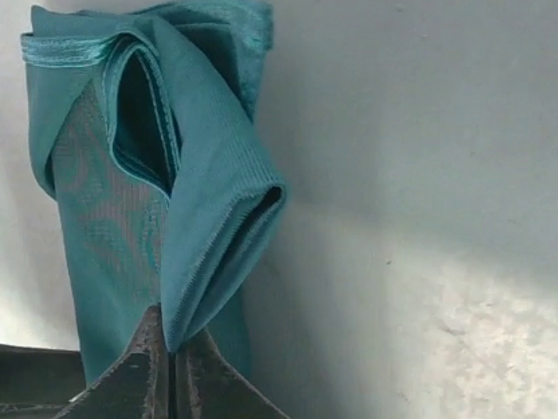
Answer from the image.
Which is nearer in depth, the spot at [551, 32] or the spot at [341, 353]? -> The spot at [551, 32]
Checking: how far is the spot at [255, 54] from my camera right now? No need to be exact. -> 143 mm
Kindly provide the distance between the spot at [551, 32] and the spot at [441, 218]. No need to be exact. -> 45 mm
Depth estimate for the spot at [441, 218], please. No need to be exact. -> 148 mm
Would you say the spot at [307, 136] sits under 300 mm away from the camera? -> Yes
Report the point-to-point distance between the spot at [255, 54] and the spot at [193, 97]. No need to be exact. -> 18 mm
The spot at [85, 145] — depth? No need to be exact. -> 195 mm
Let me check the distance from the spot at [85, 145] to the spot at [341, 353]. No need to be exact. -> 109 mm
